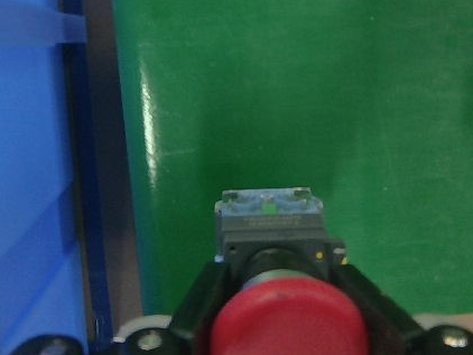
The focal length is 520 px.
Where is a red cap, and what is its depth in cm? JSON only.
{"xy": [290, 326], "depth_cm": 11.8}
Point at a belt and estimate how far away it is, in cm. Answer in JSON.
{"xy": [380, 114], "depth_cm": 21.1}
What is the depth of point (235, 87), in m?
0.206
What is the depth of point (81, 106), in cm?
27.2
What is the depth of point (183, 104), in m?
0.206
